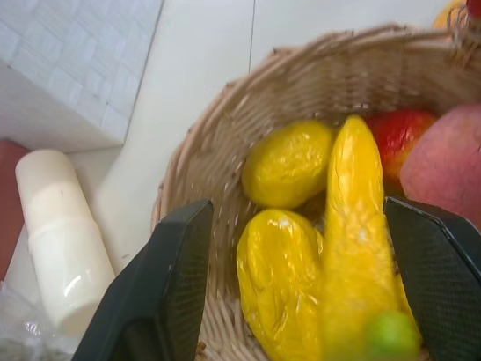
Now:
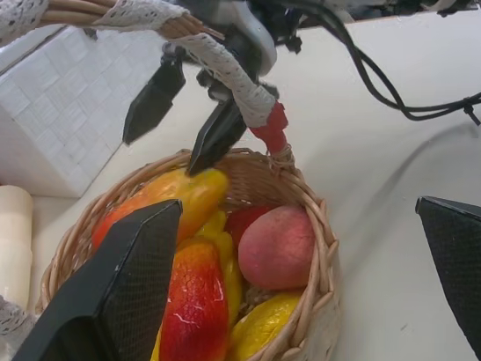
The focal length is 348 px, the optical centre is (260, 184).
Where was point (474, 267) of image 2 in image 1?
on the gripper
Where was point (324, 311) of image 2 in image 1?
out of view
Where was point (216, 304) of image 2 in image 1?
hidden
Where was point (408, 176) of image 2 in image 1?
out of view
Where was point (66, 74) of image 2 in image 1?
out of view
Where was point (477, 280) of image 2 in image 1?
on the gripper
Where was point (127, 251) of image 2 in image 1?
on the gripper
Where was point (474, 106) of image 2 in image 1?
out of view
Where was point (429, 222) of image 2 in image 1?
on the gripper
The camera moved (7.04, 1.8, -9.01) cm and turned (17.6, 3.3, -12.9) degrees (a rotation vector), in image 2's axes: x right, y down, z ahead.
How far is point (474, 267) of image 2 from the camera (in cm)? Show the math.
Match in image 1: it moves with the camera, so can't triangulate
Depth ≈ 7.7 cm
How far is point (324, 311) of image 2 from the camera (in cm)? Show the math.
Match in image 1: out of view, so can't triangulate
Depth ≈ 18.2 cm
